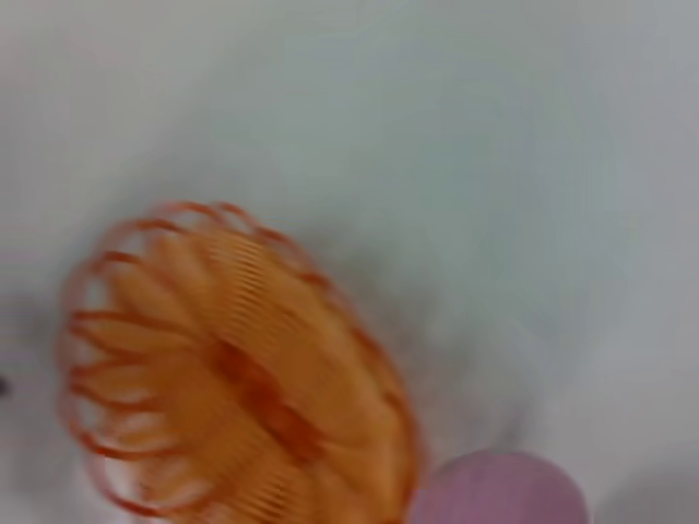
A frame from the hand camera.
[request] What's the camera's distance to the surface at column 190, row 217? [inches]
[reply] That's 13.2 inches.
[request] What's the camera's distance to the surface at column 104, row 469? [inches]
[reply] That's 12.4 inches.
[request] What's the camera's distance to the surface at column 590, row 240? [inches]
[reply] That's 10.8 inches.
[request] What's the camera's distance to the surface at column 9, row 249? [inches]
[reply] That's 14.6 inches.
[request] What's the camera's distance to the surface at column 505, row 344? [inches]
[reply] That's 10.8 inches.
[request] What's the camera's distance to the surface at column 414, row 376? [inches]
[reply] That's 11.1 inches.
